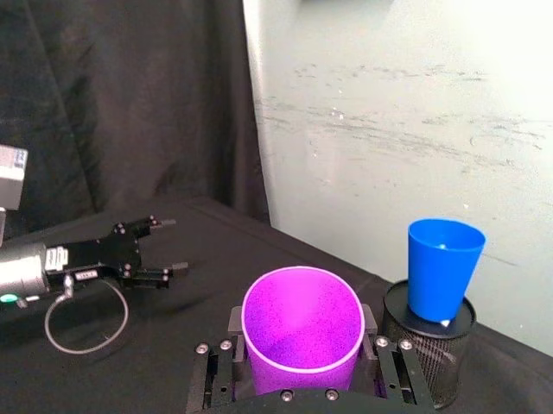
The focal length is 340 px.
Operator: Is the distance from the camera to the spot at <385, 374> greater than the distance to the spot at <301, 178>? Reply YES or NO.
Robot: NO
Operator: Give me the depth of the spot at <274, 22>. Use a full sentence.
Robot: Relative to the camera, the spot at <274, 22> sits at a depth of 89.6 centimetres.
Operator: The spot at <31, 150> — depth? Use a full sentence.
Robot: Measured from the camera, the spot at <31, 150> is 69.8 centimetres away.
Operator: What depth does the camera see the spot at <22, 104> at? Use a full sentence.
Robot: The image puts the spot at <22, 104> at a depth of 66.8 centimetres.
Operator: I want to know how far the spot at <218, 396> is from the camera. Use a full sentence.
Robot: The spot at <218, 396> has a depth from the camera of 11.7 centimetres.
